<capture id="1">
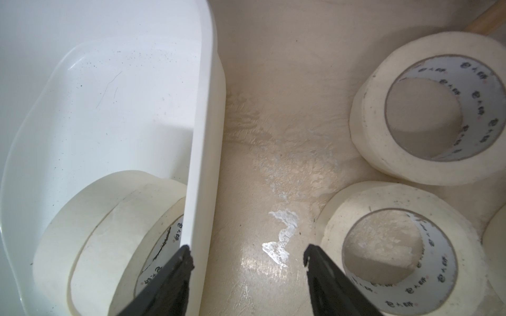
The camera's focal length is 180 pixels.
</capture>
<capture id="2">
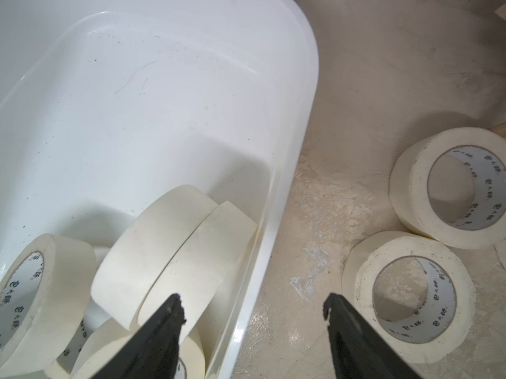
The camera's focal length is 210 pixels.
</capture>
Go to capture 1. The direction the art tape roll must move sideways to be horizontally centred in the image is left.
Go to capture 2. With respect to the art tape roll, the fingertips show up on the left side of the frame.
